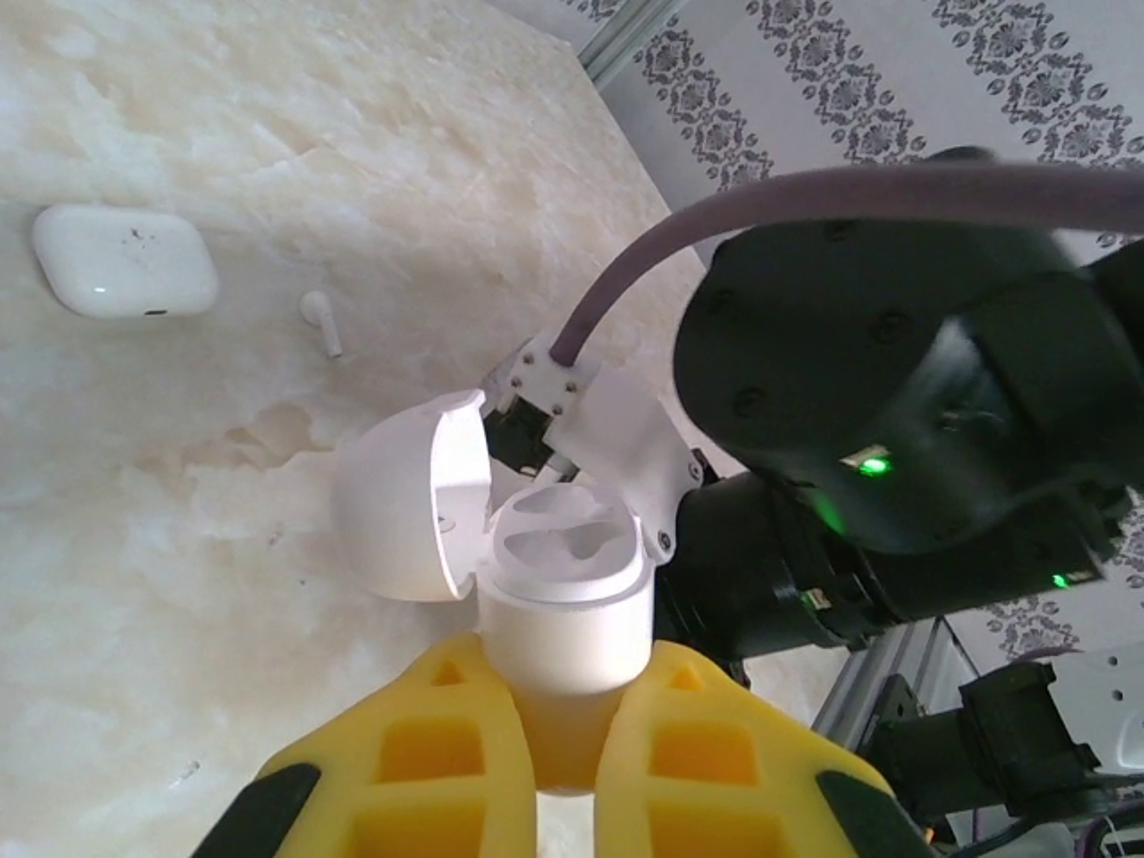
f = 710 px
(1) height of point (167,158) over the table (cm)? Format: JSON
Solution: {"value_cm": 0.0}
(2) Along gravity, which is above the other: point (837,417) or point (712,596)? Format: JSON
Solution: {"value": "point (837,417)"}
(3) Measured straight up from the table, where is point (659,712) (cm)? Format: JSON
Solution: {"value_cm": 19.3}
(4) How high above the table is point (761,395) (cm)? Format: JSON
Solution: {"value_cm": 19.7}
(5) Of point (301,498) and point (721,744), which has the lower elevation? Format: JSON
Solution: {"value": "point (301,498)"}
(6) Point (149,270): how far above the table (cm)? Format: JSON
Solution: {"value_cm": 2.1}
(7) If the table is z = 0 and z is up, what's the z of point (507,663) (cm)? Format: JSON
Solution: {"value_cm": 18.0}
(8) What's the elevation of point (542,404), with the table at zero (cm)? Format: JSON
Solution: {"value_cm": 12.4}
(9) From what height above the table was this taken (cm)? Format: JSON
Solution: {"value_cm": 24.1}
